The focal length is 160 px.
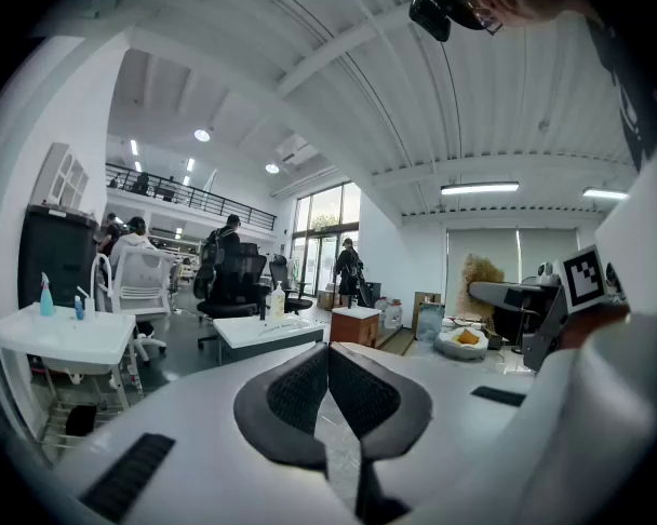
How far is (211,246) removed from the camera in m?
1.823

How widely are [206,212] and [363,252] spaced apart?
18.348 feet

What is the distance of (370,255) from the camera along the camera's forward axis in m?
4.425

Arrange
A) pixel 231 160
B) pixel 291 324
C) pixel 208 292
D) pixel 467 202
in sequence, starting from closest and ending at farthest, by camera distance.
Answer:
pixel 291 324 → pixel 208 292 → pixel 467 202 → pixel 231 160

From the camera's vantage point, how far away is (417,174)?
202.0 cm

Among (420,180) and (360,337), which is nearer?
(360,337)

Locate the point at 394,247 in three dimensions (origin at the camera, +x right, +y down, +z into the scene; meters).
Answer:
(1.702, -0.375, 4.037)

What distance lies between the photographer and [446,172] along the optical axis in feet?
6.054

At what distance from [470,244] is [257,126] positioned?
6820mm

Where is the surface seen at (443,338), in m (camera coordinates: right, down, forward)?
(1.999, 1.324, 2.371)

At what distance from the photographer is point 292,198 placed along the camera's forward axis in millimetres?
6865

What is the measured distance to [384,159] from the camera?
205.2cm

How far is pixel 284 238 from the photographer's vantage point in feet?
22.031

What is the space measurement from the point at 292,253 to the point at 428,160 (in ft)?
18.715

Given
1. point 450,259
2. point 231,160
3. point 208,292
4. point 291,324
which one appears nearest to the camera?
point 291,324

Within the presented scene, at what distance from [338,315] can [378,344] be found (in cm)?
98.2

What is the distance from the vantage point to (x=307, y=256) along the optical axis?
20.538 ft

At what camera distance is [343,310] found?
76.77 inches

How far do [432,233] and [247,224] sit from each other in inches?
248.96

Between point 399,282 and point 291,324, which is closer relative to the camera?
point 291,324

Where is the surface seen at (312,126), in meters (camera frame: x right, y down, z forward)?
(-0.157, -1.389, 1.395)

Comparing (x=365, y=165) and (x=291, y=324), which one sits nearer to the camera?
(x=291, y=324)

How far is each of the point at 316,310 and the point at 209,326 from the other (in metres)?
2.708
